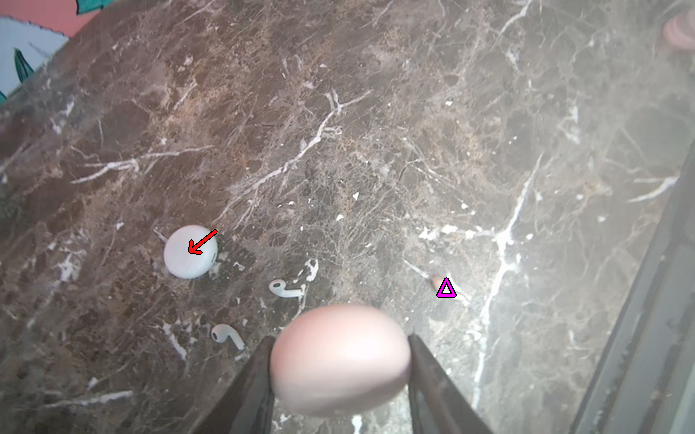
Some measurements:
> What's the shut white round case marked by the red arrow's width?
5.0 cm
